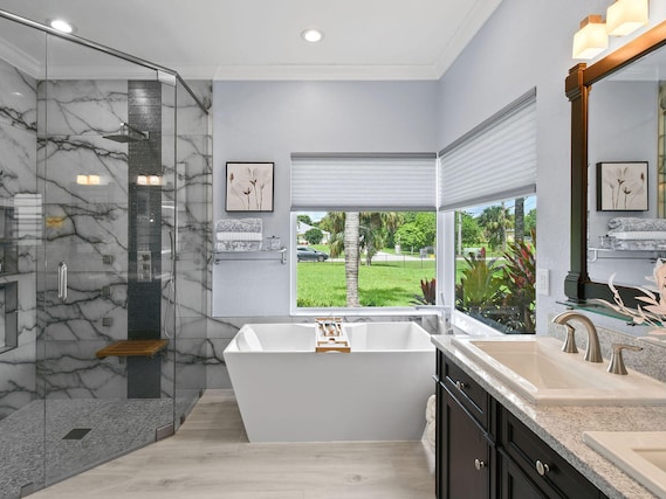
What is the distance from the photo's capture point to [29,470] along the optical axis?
7.45 ft

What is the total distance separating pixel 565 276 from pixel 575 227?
0.25 m

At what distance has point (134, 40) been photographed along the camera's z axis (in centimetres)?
319

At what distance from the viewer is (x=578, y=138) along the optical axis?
178cm

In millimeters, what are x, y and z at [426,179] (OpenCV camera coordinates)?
(831, -622, 3800)

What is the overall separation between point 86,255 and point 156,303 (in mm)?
557

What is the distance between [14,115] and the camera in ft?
7.46

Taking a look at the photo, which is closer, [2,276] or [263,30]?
[2,276]

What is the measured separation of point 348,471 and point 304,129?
105 inches

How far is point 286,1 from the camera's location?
265 centimetres

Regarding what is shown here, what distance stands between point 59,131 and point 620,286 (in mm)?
2856

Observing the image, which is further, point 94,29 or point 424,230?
point 424,230

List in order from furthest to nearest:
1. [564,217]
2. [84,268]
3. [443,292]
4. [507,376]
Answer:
[443,292]
[84,268]
[564,217]
[507,376]

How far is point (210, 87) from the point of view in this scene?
3691mm

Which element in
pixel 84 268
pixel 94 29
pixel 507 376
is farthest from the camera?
pixel 94 29

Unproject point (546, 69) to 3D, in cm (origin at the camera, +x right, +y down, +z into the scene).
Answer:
(104, -88, 209)

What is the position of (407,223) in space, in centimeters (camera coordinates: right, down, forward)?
(68, -23, 388)

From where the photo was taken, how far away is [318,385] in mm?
2709

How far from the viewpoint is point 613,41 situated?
166 cm

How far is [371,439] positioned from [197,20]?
9.91 ft

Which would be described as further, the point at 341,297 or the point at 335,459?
the point at 341,297

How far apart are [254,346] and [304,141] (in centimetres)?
178

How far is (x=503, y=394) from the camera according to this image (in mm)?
1266
